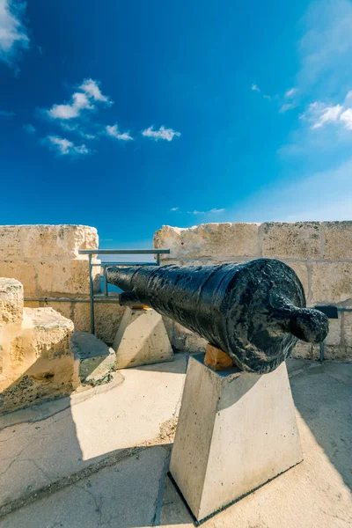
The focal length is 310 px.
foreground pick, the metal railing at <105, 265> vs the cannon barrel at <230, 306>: the cannon barrel
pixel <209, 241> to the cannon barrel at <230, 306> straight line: 251cm
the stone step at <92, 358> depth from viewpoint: 284cm
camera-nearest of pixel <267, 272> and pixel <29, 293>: pixel <267, 272>
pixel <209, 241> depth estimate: 369cm
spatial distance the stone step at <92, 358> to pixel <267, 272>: 209cm
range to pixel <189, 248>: 375cm
